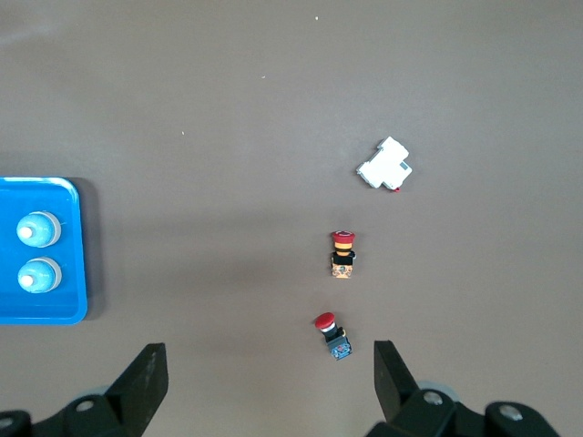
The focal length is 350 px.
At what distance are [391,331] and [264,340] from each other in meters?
0.234

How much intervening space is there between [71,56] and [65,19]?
6.0 centimetres

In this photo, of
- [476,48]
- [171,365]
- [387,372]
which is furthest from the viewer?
[171,365]

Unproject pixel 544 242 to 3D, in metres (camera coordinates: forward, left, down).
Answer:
(0.616, -0.442, 0.040)

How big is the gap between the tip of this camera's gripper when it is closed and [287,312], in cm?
49.4

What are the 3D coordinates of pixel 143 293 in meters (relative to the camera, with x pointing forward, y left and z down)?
(0.648, 0.277, 0.136)

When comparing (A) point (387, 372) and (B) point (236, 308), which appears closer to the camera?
(A) point (387, 372)

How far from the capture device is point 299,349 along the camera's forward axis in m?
0.655

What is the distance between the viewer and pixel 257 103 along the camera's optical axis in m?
0.597

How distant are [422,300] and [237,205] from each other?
37.4cm

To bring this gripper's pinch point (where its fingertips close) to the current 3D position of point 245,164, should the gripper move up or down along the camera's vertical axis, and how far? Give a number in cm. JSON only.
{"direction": "up", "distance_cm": 15.6}

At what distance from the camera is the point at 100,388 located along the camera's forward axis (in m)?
0.676

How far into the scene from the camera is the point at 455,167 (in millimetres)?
603

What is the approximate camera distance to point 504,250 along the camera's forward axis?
2.033ft

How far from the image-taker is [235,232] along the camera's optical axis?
0.628 m

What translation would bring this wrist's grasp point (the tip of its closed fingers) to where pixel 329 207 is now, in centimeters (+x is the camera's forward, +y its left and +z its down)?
(45.4, -7.3, -8.2)

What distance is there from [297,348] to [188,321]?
0.209 m

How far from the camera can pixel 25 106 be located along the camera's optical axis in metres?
0.607

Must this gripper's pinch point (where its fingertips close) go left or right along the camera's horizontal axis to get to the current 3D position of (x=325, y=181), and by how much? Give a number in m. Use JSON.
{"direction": "right", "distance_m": 0.066}

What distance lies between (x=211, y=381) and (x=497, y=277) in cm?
56.2

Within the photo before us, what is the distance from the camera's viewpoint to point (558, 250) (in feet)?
2.024

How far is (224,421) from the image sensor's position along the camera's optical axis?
2.226 ft

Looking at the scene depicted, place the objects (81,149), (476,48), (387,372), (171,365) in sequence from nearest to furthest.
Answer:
(387,372) → (476,48) → (81,149) → (171,365)

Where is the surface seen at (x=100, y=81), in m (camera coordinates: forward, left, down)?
(0.599, 0.330, -0.238)

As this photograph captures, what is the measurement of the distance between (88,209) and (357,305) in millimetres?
514

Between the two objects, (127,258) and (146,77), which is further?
(127,258)

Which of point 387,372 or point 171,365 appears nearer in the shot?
point 387,372
